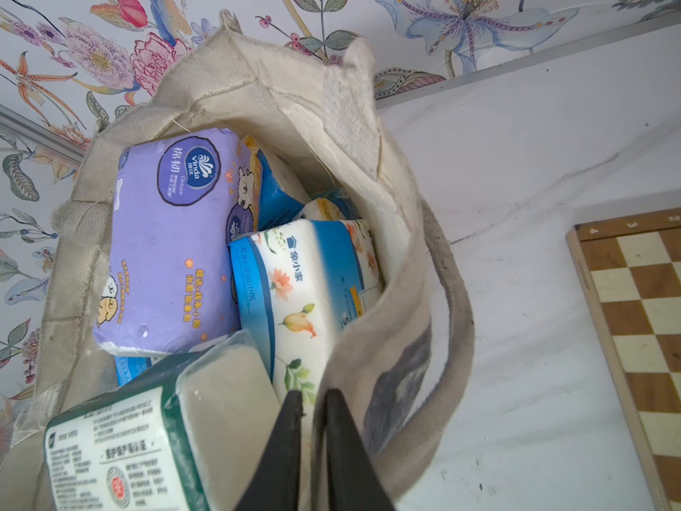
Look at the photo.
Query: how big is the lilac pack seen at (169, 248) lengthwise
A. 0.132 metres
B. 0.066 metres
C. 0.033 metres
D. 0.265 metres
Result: A.
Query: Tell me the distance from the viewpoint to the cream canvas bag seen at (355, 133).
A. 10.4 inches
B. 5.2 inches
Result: B.
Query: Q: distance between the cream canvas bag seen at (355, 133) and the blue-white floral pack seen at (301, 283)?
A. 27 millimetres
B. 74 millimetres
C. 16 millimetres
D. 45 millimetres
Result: B.
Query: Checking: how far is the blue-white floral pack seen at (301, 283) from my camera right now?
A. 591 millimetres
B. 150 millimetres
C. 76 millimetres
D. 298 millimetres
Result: B.
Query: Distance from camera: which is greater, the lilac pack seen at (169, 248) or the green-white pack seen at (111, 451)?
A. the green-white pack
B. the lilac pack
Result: B.
